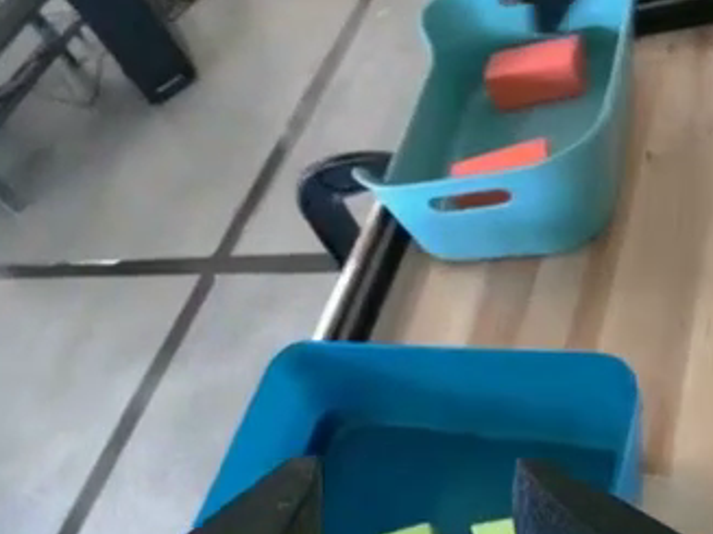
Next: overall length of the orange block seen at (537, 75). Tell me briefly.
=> The length of the orange block seen at (537, 75) is about 6.5 cm.
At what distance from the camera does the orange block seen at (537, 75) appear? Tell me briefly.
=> From the lens, the orange block seen at (537, 75) is about 47.1 cm away.
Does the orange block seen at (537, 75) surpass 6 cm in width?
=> No.
